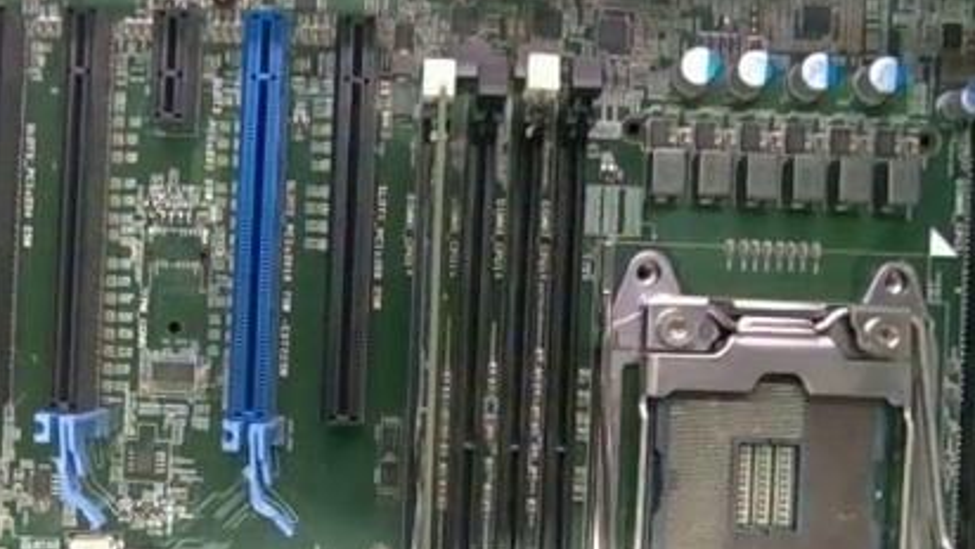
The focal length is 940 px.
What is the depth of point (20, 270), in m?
0.21
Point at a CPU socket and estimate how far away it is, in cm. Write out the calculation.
Location: (767, 495)
Edge pixels: (594, 477), (941, 493)
Size in pixels = √((941 - 594)² + (493 - 477)²) = 347 px
Real size ≈ 7.7 cm
Depth = focal length × real size / size in pixels = 940 × 7.7 / 347 = 20.9 cm
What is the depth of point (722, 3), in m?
0.21
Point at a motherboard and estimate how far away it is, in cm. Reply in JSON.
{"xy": [500, 242], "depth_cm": 21.1}
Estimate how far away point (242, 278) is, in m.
0.21
